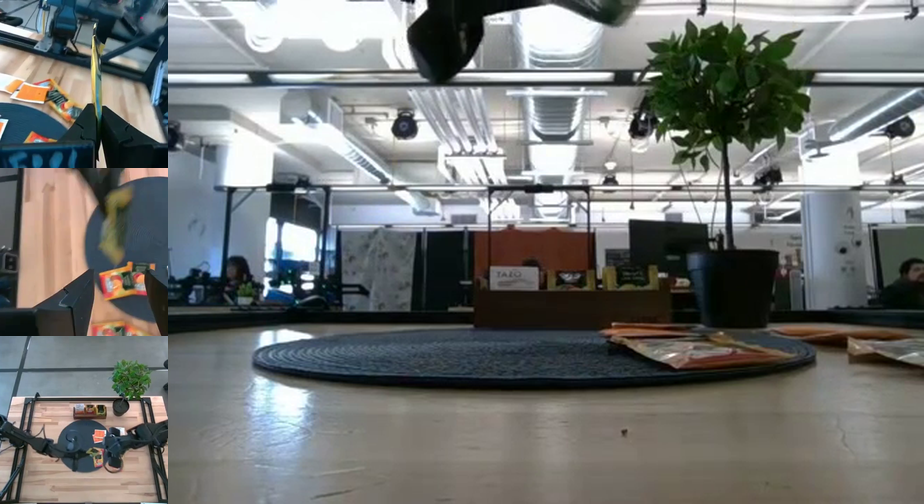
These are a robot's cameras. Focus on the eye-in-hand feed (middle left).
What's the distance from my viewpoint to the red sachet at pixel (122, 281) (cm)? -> around 34.8 cm
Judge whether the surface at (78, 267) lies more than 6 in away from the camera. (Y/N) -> Y
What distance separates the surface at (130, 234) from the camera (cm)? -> around 37.5 cm
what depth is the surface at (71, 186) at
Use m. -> around 0.446 m
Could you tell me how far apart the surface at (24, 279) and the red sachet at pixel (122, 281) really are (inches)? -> around 9.5 in
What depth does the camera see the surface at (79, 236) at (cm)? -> around 40.3 cm
